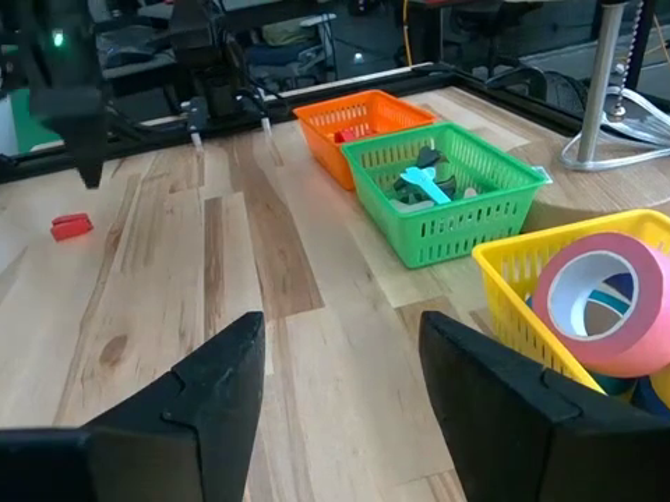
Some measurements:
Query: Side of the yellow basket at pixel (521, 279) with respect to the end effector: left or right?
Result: Right
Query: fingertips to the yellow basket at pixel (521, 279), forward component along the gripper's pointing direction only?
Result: 150 millimetres
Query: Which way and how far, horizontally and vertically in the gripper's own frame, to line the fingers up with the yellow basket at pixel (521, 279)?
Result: Right 117 millimetres, down 55 millimetres
